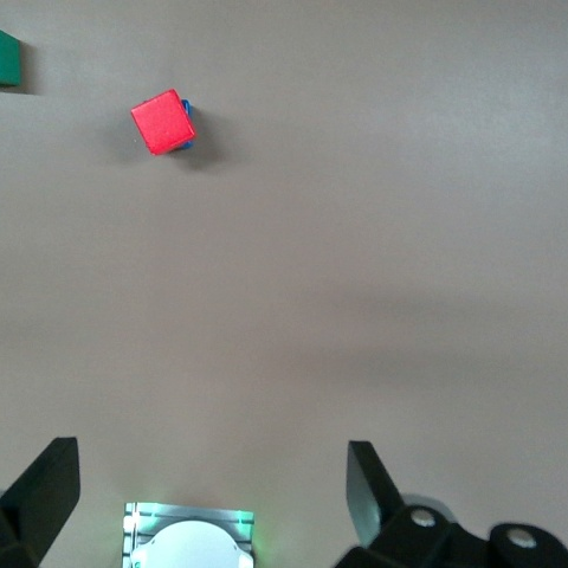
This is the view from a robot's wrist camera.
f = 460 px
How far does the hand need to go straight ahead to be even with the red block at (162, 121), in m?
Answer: approximately 0.313 m
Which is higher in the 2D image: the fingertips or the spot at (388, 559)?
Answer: the fingertips
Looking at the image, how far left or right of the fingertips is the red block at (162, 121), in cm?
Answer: left by 7.1 cm
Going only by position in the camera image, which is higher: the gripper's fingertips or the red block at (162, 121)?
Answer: the red block at (162, 121)
